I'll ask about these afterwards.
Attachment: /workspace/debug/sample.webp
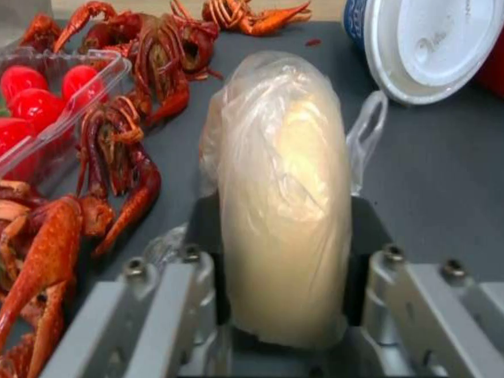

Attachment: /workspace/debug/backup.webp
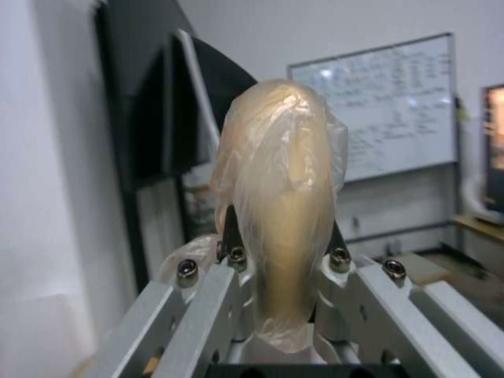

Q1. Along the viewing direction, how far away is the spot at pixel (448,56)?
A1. 230.3 cm.

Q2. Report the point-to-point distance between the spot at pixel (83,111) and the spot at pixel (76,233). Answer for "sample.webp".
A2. 7.8 cm.

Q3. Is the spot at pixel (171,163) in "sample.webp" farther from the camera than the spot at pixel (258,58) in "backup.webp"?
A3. No.

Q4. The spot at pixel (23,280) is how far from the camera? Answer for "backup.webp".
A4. 70.0 cm.

